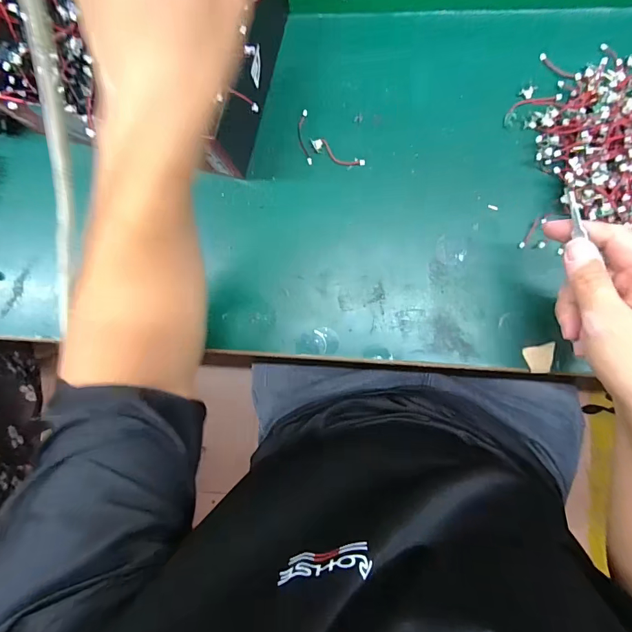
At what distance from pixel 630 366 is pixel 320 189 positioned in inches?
11.46

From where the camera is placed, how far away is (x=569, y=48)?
14.72 inches

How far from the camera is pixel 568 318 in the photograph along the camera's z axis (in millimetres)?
296

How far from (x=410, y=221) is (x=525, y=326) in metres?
0.147

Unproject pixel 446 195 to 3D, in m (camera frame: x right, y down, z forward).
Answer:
(0.126, -0.116, 0.384)

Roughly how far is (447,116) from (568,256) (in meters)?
0.188

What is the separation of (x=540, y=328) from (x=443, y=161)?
184 mm

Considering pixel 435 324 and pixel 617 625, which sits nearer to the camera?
pixel 617 625

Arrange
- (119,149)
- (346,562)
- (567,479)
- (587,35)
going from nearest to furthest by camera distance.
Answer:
(119,149), (346,562), (587,35), (567,479)

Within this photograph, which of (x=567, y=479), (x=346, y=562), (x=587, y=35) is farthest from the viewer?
(x=567, y=479)

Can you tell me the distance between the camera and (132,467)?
10.21 inches

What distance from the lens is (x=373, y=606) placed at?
22.2 centimetres

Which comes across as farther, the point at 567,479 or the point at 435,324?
the point at 567,479

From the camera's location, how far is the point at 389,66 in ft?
1.285

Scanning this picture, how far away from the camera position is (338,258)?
1.301ft

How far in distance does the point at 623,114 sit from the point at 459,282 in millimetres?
186

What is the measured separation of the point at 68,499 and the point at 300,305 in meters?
0.242

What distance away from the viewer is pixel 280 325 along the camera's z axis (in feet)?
1.311

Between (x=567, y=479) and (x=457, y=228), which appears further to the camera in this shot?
(x=567, y=479)

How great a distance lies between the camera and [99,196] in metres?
0.236

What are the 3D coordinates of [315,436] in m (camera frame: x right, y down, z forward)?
(-0.001, 0.128, 0.423)

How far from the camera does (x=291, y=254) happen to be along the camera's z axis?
402 millimetres

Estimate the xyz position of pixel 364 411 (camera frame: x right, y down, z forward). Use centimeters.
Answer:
(5.9, 11.5, 48.3)
